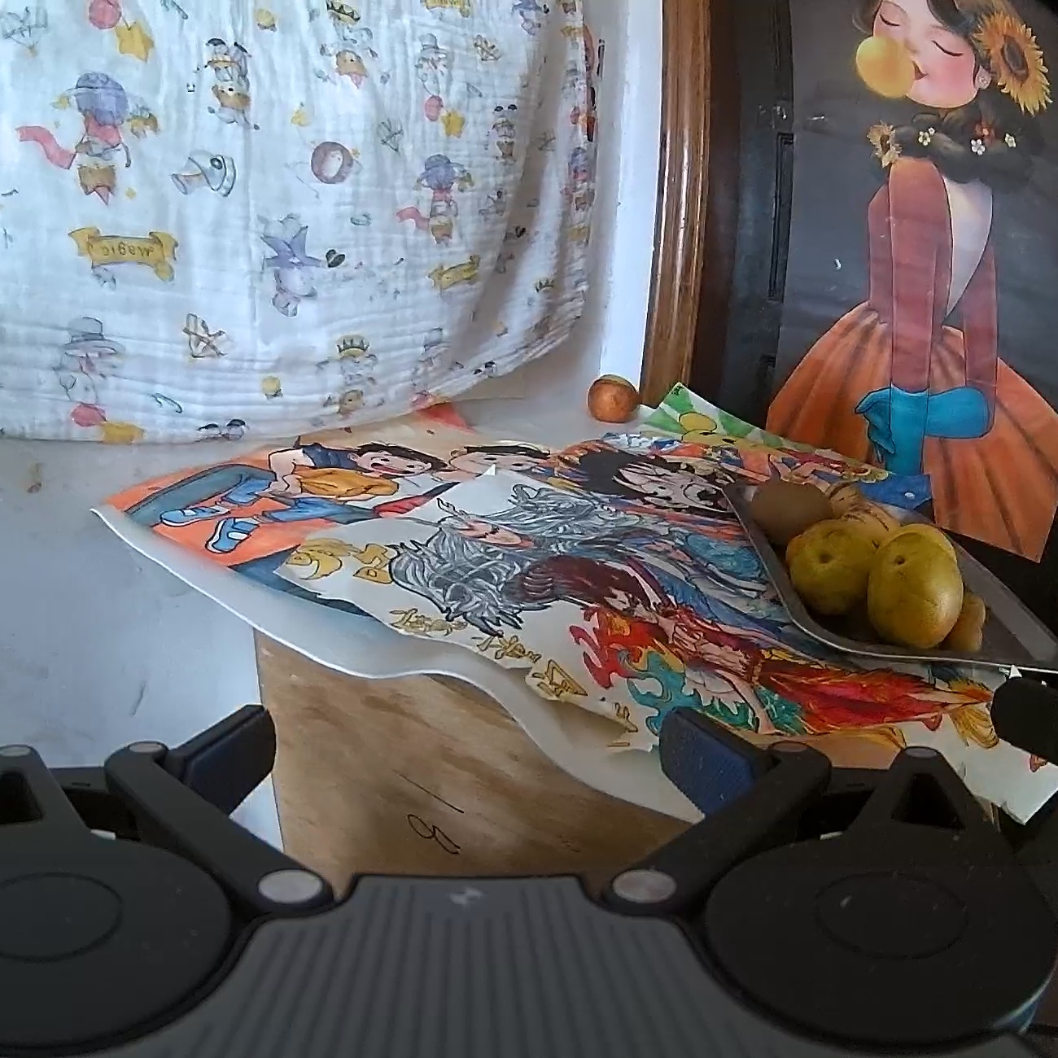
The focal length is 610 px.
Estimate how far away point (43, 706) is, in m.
0.341
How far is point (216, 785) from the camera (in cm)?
10.2
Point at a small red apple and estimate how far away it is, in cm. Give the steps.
Position in the image: (614, 398)
Endpoints: (589, 388), (635, 411)
Size in the image = sqrt((635 - 589)^2 + (411 - 388)^2) = 51 px
Physical size: about 6.8 cm
Depth = focal length * physical size / size in the image = 610 * 6.8 / 51 = 81.3 cm
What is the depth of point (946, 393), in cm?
73.6
